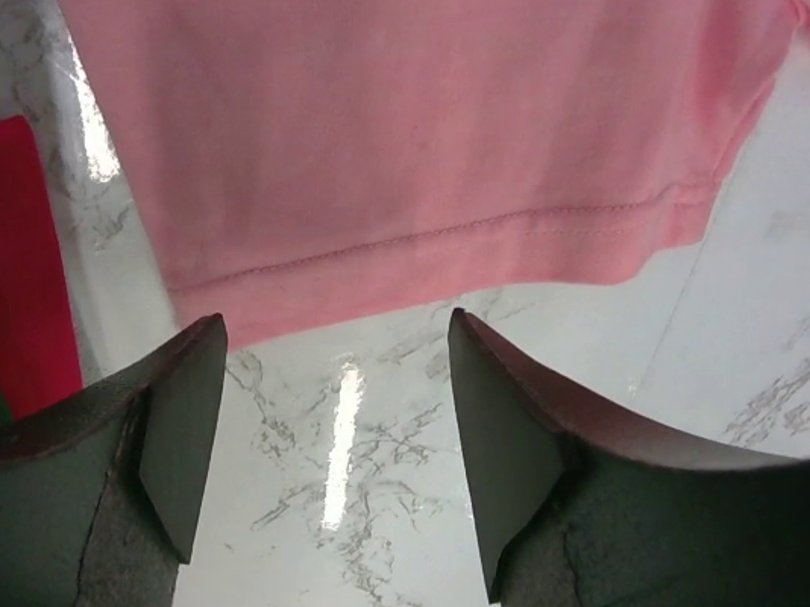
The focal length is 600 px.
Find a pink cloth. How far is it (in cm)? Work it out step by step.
Position in the image: (381, 100)
Edge pixels: (106, 117), (756, 117)
Apparent span = 756 - 106 = 650 px
Physical span: about 17.8 cm
Depth = focal length * physical span / apparent span = 600 * 17.8 / 650 = 16.4 cm
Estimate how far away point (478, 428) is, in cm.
11.8
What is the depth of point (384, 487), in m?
0.22
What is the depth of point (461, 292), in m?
0.18
